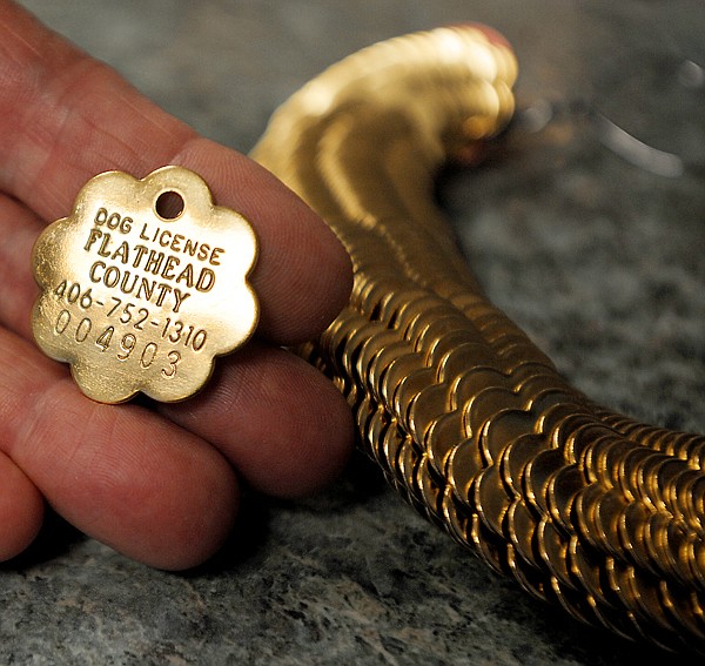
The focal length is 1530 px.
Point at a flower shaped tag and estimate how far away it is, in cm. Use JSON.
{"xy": [143, 284], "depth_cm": 20.0}
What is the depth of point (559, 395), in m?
0.201
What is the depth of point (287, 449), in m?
0.198
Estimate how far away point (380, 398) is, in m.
0.205
